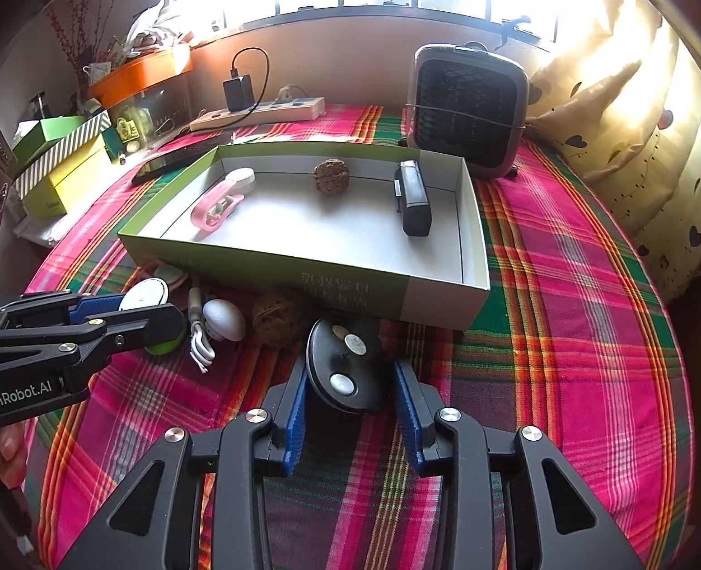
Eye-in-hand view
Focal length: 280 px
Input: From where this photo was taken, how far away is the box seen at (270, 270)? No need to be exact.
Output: 14cm.
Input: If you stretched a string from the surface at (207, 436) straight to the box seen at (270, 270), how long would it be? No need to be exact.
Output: 9cm.
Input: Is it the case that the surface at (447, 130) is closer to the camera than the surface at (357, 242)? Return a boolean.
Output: False
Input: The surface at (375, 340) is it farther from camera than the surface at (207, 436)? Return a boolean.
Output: True
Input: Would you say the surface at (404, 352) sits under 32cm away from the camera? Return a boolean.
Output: True
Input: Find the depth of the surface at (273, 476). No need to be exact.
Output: 6cm.
